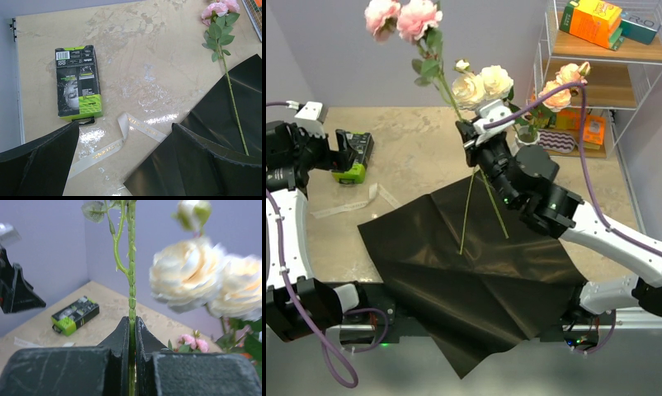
Please give distance of the green-and-black box at x=78, y=82 from the unfolded black paper sheet at x=229, y=118. Give it in centimetres. Number only.

42.1

Which lies at the greater depth: the spot at pixel x=102, y=167 or the unfolded black paper sheet at x=229, y=118?

unfolded black paper sheet at x=229, y=118

please estimate depth for the beige ribbon at x=135, y=126
Give it in centimetres. Number only.

41.8

Which of the spot at pixel x=85, y=92 and the pink rose at x=221, y=9 is at the greater distance from the camera?

pink rose at x=221, y=9

Farther one, the spot at pixel x=226, y=189 or the green-and-black box at x=78, y=82?

green-and-black box at x=78, y=82

